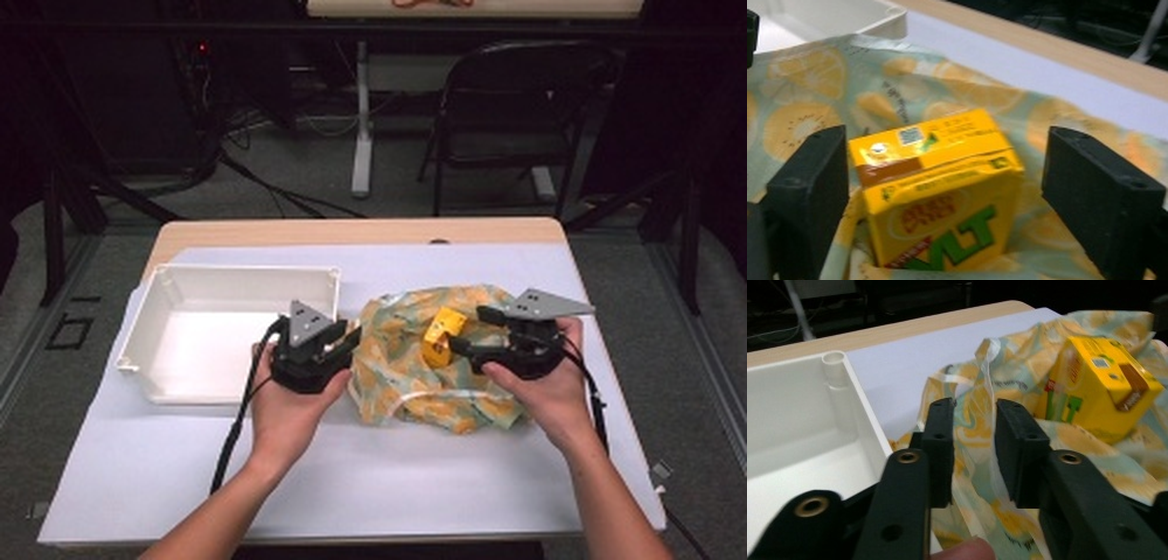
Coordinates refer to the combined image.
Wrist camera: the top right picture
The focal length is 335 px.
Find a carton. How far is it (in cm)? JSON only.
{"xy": [938, 189], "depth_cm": 12.7}
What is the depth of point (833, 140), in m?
0.093
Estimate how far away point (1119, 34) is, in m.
1.652
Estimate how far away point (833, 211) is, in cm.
8.6
